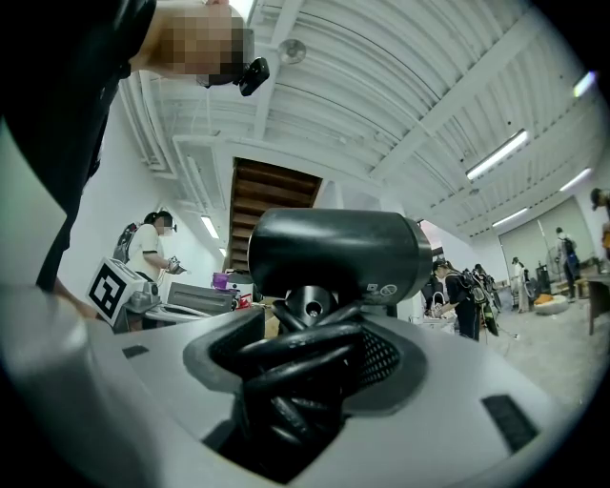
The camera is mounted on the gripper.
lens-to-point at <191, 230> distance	3.04 metres
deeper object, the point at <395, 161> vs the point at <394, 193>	the point at <394, 193>
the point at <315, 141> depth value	1.60 metres
